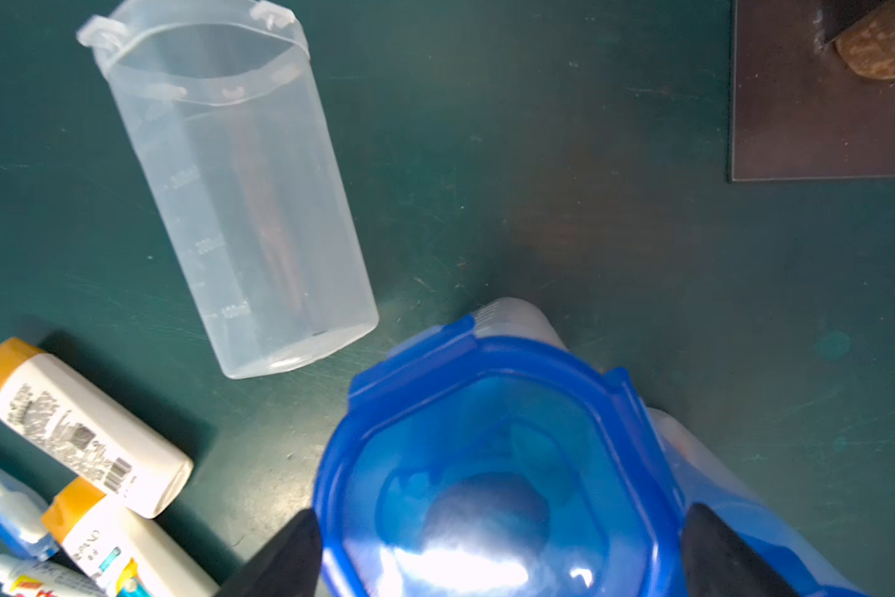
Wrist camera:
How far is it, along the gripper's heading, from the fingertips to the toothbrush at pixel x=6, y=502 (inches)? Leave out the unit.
4.2

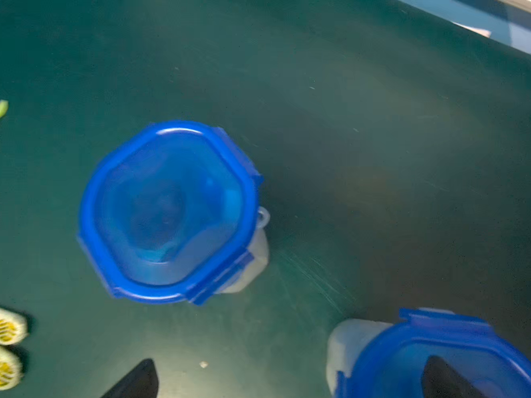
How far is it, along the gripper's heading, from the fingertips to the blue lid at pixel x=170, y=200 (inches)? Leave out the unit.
2.6

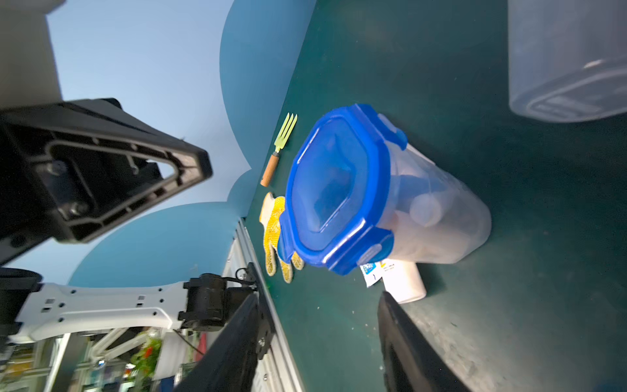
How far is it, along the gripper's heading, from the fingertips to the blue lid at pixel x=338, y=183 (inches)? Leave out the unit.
1.7

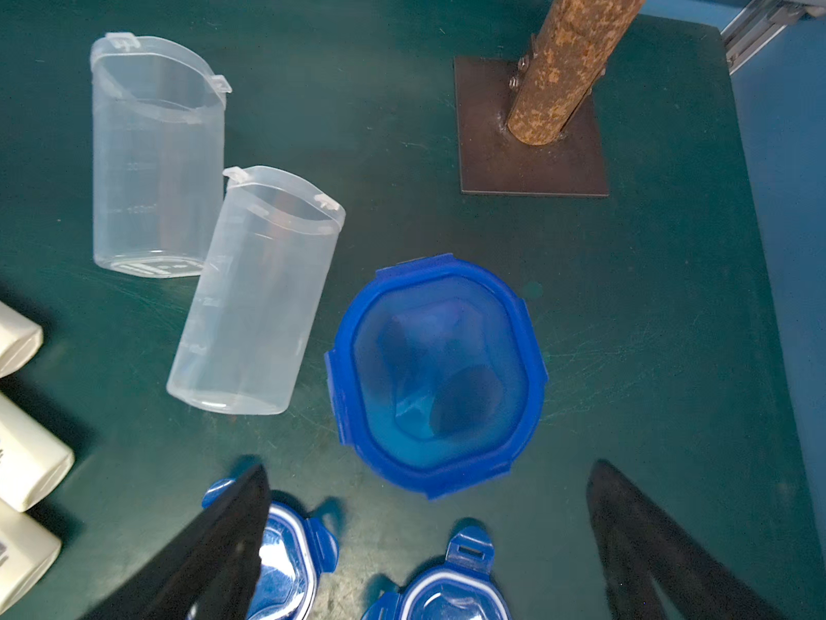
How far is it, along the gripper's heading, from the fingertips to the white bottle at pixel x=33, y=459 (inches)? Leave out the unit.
3.5

